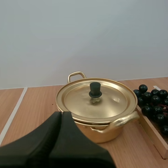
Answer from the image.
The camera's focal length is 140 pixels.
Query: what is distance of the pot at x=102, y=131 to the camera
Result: 0.226 meters
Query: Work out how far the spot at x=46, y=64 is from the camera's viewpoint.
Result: 0.455 meters
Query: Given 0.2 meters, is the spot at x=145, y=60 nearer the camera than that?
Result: No
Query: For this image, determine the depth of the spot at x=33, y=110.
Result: 0.369 meters
